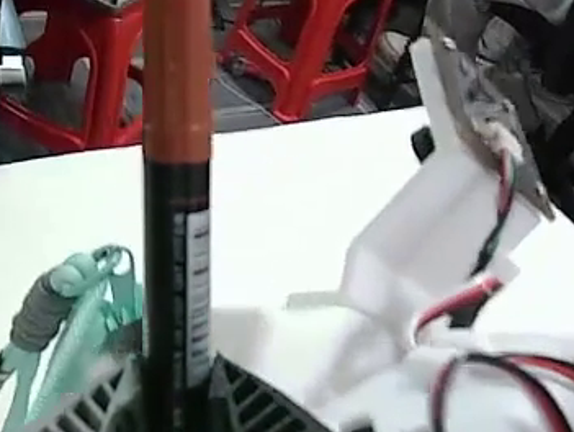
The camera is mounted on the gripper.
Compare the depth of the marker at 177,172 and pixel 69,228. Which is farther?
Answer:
pixel 69,228
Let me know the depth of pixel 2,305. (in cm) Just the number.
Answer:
44.8
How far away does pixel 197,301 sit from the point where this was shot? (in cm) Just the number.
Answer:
12.0
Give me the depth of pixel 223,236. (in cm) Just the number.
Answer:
54.5
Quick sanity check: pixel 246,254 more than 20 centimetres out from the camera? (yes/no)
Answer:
Yes.
